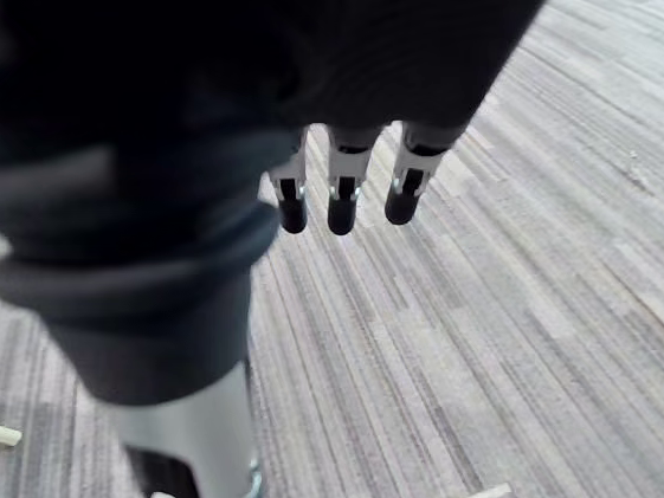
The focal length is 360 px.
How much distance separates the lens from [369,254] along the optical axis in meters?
0.648

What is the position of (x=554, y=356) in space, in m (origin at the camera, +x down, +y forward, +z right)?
(0.152, 0.492, 0.314)

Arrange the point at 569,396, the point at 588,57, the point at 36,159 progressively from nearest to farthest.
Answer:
the point at 36,159
the point at 569,396
the point at 588,57

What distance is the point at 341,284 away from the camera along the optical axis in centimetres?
62.0

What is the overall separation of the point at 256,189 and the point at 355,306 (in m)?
0.542

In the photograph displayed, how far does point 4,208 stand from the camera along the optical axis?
43 millimetres

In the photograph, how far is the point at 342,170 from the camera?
152 millimetres

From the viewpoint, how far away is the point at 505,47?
0.071 metres

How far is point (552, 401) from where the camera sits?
0.458m

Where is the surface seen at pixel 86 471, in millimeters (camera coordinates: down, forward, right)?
(320, 497, -353)

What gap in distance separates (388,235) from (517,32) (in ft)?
1.982

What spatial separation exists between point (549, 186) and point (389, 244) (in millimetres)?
328

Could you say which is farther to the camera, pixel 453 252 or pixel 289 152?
pixel 453 252

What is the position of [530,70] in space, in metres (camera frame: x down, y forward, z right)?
(-0.438, 0.896, 0.488)

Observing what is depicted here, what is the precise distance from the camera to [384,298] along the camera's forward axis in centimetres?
58.8

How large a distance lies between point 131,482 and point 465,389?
481 millimetres

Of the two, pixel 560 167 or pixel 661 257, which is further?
pixel 560 167

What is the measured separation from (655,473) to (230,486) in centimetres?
55.0

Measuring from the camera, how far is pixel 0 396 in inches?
23.75

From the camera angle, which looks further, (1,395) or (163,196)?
(1,395)

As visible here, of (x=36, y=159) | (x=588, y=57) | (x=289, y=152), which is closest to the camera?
(x=36, y=159)

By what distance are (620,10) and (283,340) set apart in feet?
4.112

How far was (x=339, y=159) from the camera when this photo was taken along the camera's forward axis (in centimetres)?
14.5
